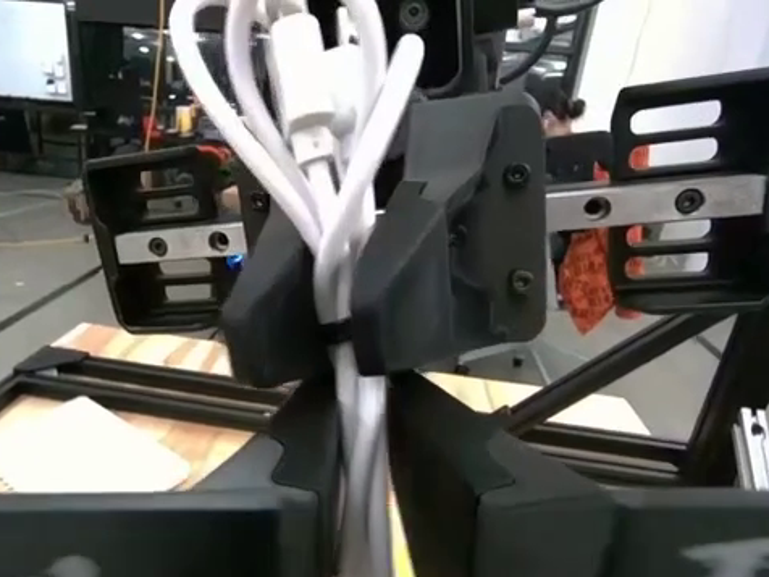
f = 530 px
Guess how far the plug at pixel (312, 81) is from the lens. ~9.3 centimetres
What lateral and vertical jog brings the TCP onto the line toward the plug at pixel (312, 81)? Left: 1.0 centimetres and up: 5.9 centimetres
